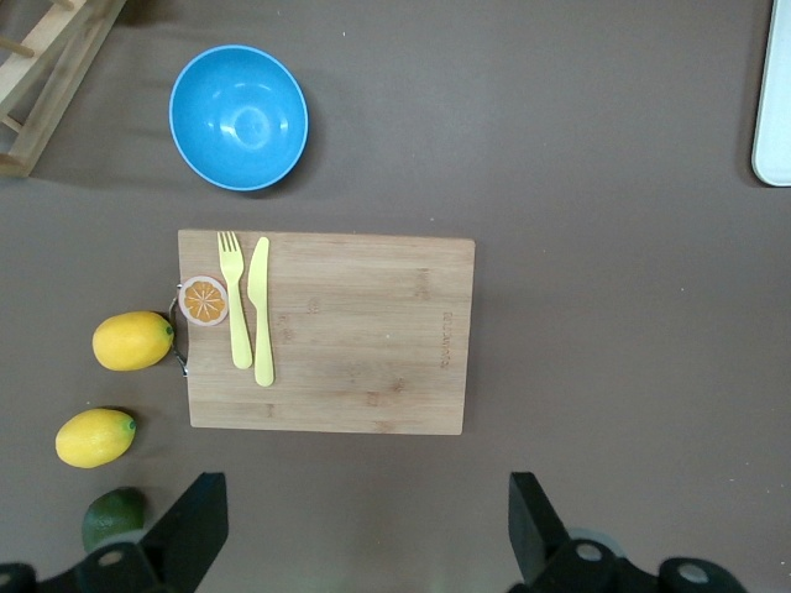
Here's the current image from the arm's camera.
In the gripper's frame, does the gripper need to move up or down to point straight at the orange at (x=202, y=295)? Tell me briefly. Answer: It's up in the gripper's frame.
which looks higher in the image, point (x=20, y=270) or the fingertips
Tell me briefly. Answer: In the image, point (x=20, y=270) appears higher than the fingertips.
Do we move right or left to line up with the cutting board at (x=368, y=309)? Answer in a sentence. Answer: The lateral correction needed for the cutting board at (x=368, y=309) is to the left.
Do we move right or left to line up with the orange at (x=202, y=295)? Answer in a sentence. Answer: The lateral correction needed for the orange at (x=202, y=295) is to the left.
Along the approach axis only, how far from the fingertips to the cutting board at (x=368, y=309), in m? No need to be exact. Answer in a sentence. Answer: Counting only the direction the gripper points, the cutting board at (x=368, y=309) is ahead of the jaw tips by 0.39 meters.
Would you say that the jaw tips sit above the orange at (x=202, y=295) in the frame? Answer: No.
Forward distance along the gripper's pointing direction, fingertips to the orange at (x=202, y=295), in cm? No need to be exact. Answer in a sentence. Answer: The remaining forward travel before the fingers are even with the orange at (x=202, y=295) is 38 centimeters.
